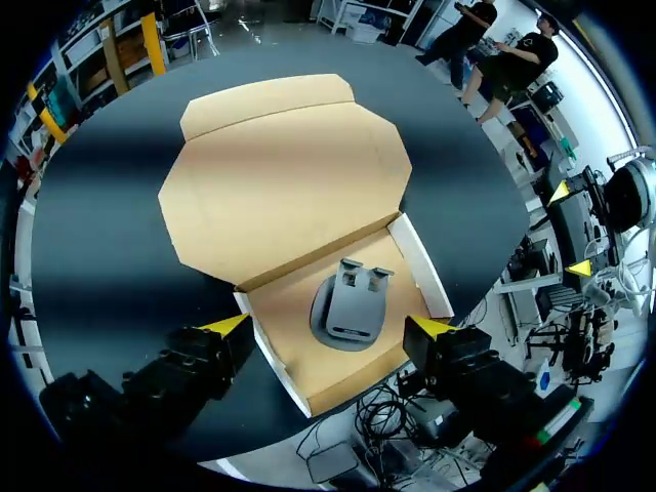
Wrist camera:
Determine whether the lid at (281, 174) is located at a distance greater than 18 in from the camera.
Nope.

the spot at (179, 251) or the stand at (355, 306) nearer to camera
Answer in a sentence.
The spot at (179, 251) is closest.

Work out how far the stand at (355, 306) is from the spot at (187, 288). Measure in inches. Tell me briefly.
7.1 in or so.

